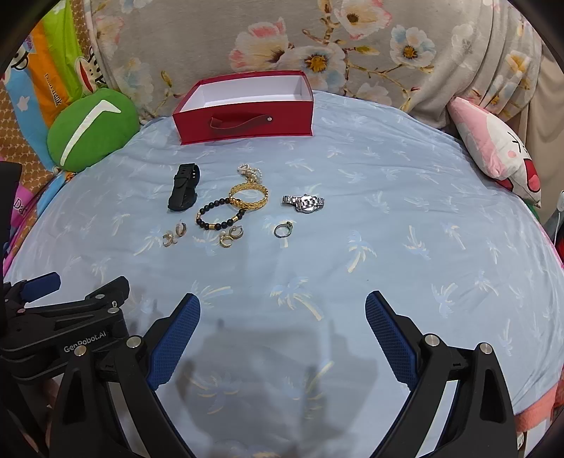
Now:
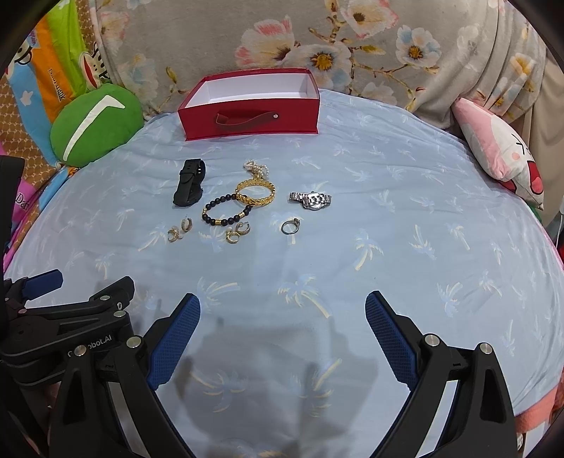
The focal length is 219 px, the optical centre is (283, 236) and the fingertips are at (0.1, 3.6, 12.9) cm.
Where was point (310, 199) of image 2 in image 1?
[303, 202]
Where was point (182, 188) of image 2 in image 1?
[177, 193]
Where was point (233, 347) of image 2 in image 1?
[226, 350]
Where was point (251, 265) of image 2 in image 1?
[244, 268]
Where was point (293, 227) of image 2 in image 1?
[285, 230]
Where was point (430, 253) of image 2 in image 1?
[425, 253]
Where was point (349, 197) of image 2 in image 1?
[343, 199]
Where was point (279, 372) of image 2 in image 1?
[273, 374]
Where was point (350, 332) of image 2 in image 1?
[350, 333]
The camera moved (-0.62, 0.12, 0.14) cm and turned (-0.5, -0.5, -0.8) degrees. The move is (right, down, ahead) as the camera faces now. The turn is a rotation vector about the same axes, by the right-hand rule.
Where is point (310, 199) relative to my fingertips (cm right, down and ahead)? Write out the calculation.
In image 1: (303, 202)
Lens distortion: small
Without the rotation = (303, 202) rotated by (0.5, 0.5, 0.8) degrees = (305, 200)
Disparity in x = 305 - 310 = -5 px, too small to triangulate
Depth by eye: about 28.9 cm
Right of the camera = (x - centre x) * depth / focal length = (310 - 283) * 28.9 / 219 = 3.6 cm
Down from the camera = (y - centre y) * depth / focal length = (199 - 236) * 28.9 / 219 = -4.9 cm
Offset = (right, down, depth) - fingertips = (3.6, -4.9, 28.9) - (0.1, 3.6, 12.9) = (3.5, -8.5, 16.0) cm
Between the fingers? no
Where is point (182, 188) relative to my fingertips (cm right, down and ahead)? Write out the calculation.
In image 1: (177, 193)
Lens distortion: too large to triangulate
Depth by eye: about 29.2 cm
Right of the camera: about -14.8 cm
Down from the camera: about -7.1 cm
Offset = (right, down, depth) - fingertips = (-14.8, -7.1, 29.2) - (0.1, 3.6, 12.9) = (-14.9, -10.7, 16.3) cm
Between the fingers? no
